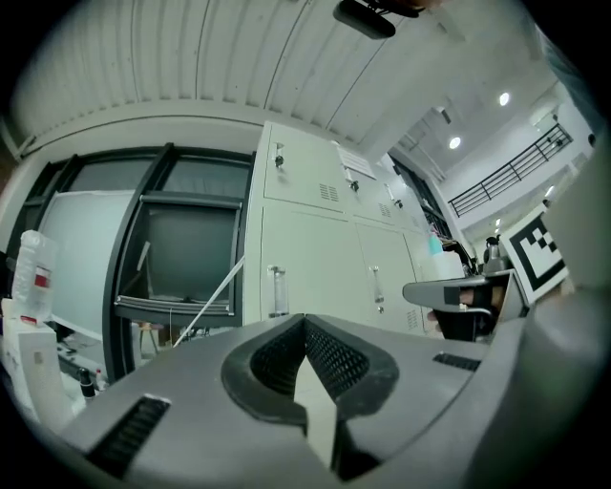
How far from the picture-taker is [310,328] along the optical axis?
9.5 cm

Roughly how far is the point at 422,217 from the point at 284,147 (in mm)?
925

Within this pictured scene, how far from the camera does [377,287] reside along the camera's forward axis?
0.39m

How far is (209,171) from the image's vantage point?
1.24 metres

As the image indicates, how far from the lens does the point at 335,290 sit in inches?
12.94

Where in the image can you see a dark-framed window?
(181,247)

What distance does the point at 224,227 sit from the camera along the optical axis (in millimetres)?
1039

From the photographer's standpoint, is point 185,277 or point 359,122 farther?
point 359,122

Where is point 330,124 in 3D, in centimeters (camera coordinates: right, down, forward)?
(29.9, -140.7, 139.2)

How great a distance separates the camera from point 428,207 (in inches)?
123.09

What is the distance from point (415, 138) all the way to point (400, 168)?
111.4 cm

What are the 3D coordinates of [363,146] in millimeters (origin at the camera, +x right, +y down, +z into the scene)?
(742, -1255, 1568)

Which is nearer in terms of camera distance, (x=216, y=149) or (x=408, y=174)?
(x=216, y=149)

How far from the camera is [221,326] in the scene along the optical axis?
0.73m

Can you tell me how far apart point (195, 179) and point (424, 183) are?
705.4cm

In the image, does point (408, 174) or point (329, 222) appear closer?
point (329, 222)

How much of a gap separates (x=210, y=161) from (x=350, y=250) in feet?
5.59

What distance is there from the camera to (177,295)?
795 mm
